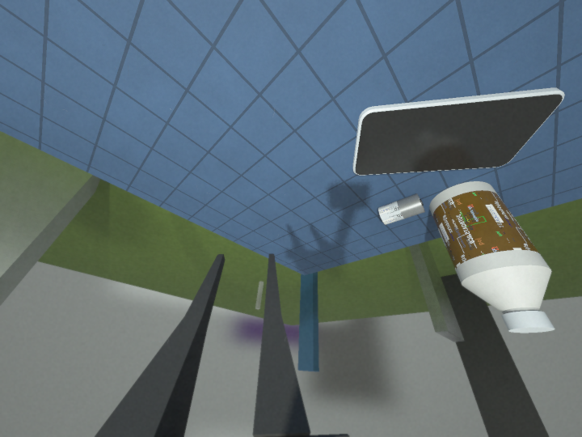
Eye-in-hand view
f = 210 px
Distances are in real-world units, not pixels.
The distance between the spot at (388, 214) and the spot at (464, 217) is 7.9 centimetres.
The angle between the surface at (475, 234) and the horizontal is 90°.
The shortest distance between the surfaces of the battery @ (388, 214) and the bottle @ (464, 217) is 1.5 centimetres.
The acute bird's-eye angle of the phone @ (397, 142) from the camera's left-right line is 8°.
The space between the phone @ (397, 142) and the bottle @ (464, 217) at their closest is 2.6 centimetres.
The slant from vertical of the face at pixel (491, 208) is 0°.
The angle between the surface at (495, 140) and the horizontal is 0°.
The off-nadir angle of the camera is 54°.
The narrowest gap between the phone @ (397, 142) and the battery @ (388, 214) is 3.6 centimetres.
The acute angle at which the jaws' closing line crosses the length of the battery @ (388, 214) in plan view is 42°.
